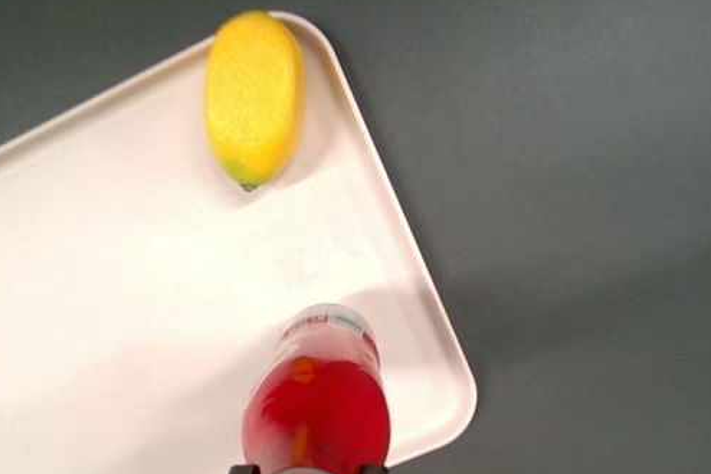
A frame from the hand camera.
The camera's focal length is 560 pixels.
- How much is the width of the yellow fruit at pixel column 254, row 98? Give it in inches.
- roughly 2.0 inches
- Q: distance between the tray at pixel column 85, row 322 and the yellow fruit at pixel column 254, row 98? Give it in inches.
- roughly 6.7 inches
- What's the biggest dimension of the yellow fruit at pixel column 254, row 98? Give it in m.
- roughly 0.085 meters
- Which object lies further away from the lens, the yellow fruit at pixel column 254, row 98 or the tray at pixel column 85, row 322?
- the tray
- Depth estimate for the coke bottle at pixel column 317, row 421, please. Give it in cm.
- roughly 15.9 centimeters
